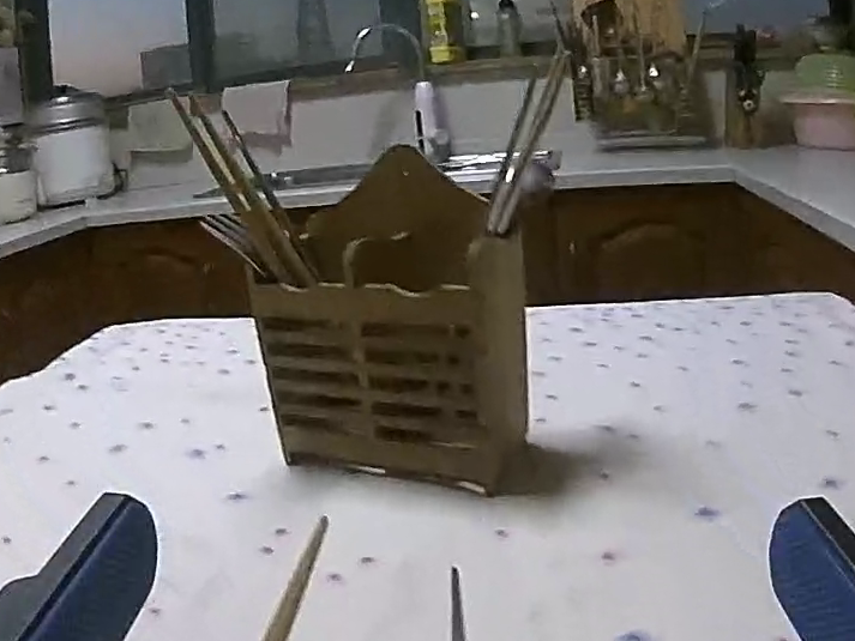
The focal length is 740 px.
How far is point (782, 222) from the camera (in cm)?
104.3
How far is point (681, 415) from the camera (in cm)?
45.6
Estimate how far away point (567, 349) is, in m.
0.604
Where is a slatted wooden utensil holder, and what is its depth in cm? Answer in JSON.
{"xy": [398, 364], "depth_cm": 39.4}
